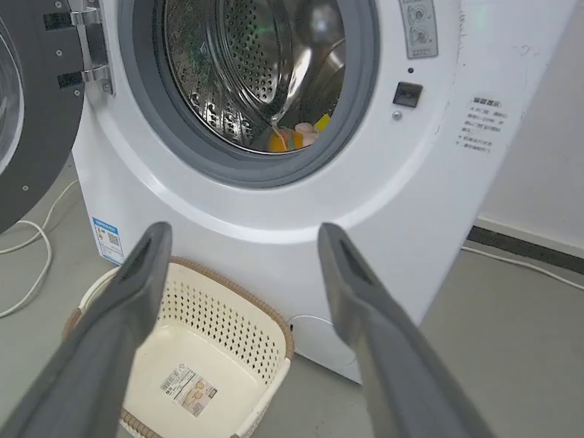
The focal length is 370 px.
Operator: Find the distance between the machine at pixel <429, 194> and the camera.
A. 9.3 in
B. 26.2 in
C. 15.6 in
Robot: C
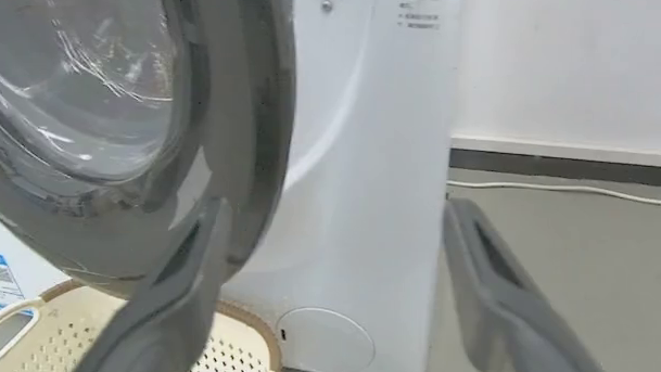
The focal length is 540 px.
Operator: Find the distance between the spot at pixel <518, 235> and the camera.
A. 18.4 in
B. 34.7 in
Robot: B
